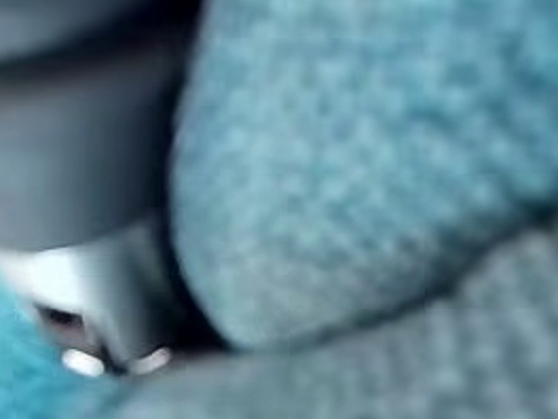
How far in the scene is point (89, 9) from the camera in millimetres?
63

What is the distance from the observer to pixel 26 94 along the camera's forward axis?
6.6 centimetres

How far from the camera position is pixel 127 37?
6.6 cm

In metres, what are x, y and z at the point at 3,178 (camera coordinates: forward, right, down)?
(0.074, -0.032, -0.004)

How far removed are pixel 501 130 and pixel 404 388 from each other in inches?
0.97

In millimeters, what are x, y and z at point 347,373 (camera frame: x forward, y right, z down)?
(66, 7, 16)

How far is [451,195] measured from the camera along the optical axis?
58 mm

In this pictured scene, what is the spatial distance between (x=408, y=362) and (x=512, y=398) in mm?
11

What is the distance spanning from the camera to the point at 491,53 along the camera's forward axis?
0.052 m

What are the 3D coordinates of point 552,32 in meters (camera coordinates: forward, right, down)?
(0.050, 0.021, -0.014)

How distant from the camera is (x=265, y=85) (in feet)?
0.203

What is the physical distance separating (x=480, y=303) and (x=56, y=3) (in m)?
0.050

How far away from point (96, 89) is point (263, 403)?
0.038 m

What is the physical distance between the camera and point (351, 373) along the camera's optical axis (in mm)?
65

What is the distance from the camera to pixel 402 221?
61 millimetres

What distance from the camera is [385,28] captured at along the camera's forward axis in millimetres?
54
